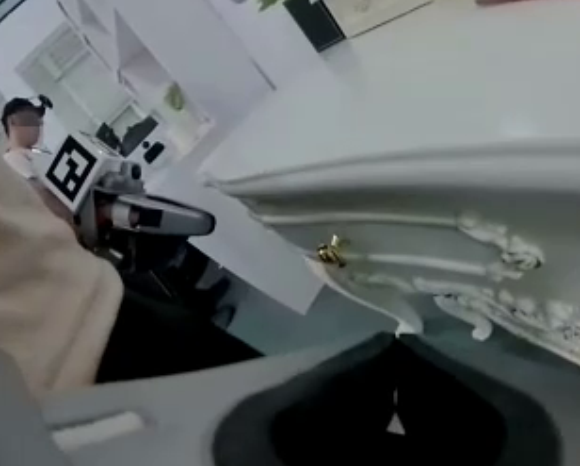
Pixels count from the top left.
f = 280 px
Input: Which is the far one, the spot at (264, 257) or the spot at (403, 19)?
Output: The spot at (264, 257) is the farther one.
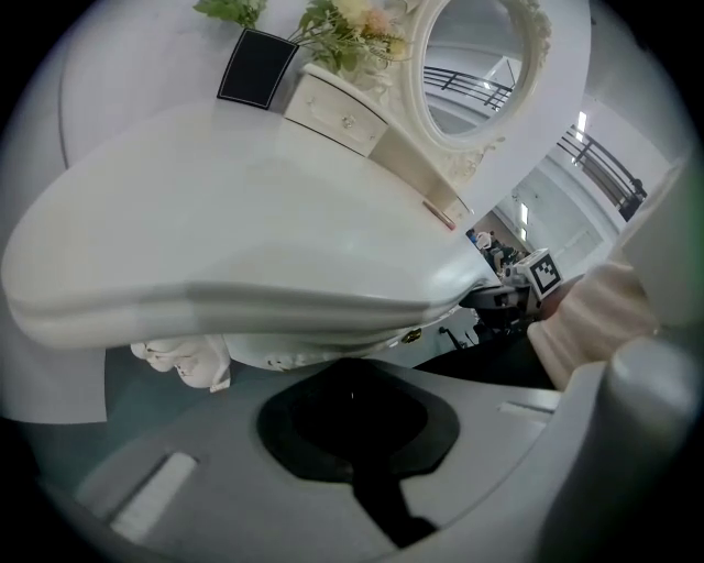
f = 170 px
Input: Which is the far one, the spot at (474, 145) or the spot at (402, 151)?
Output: The spot at (474, 145) is the farther one.
